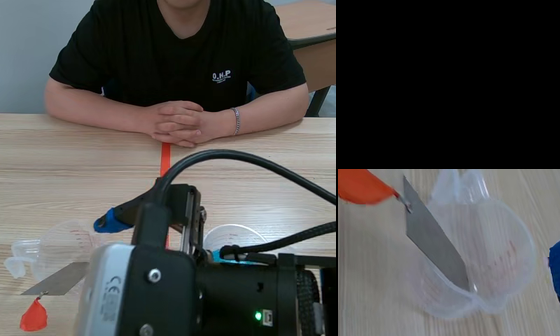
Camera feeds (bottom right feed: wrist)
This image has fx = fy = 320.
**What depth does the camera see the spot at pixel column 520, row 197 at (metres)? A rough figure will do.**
0.41 m.

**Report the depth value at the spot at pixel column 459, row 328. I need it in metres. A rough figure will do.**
0.30 m.

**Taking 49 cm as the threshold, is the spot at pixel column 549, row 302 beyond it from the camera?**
No.

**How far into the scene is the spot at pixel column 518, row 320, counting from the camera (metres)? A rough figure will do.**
0.32 m.

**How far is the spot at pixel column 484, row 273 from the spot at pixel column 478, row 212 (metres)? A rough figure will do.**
0.07 m.

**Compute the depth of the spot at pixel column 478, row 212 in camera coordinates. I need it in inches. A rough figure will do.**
11 in.

